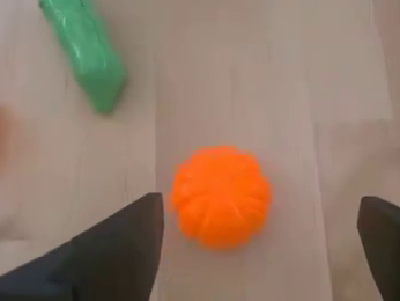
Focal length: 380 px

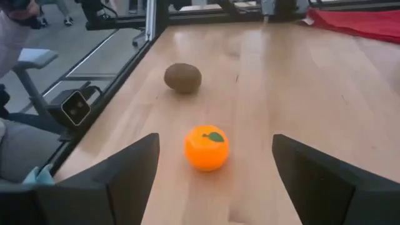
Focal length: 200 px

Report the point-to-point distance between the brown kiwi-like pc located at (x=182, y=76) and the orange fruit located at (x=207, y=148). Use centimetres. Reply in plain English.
The distance is about 16.0 cm.
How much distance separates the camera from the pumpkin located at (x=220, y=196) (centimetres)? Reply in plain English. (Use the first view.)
Estimated at 17.9 cm.
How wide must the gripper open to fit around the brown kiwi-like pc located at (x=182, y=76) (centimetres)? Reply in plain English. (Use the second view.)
About 6.5 cm.
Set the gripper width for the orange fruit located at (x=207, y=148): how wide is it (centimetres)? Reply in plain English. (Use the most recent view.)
It's about 5.1 cm across.
